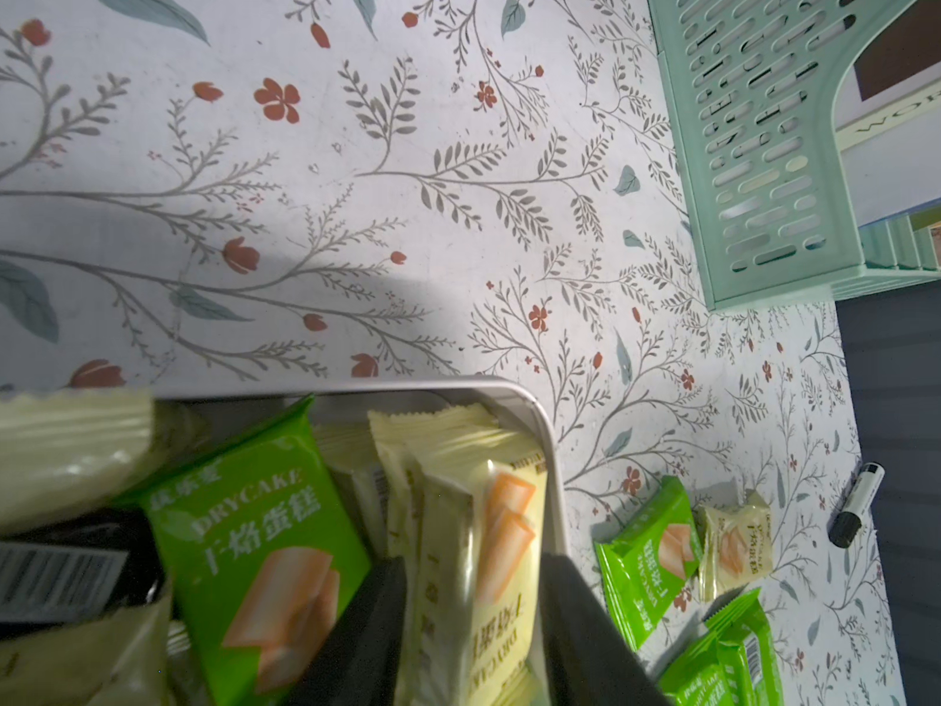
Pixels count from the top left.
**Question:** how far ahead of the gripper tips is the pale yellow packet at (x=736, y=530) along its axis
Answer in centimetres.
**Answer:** about 11.4 centimetres

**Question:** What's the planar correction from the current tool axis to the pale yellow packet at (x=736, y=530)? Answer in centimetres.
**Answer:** 17.2 centimetres right / 12.0 centimetres down

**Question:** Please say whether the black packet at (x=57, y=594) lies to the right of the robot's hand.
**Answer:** nope

